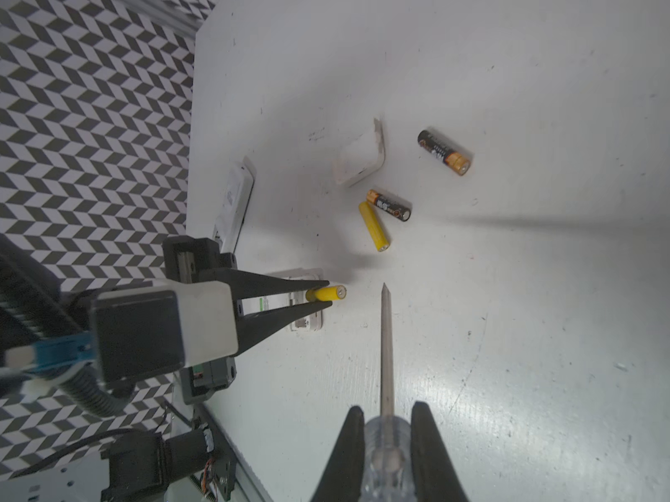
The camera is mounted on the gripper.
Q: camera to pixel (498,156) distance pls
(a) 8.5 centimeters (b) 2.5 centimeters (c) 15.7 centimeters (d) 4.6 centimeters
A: (c)
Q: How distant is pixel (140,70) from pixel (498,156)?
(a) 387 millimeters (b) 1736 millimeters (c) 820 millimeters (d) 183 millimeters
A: (c)
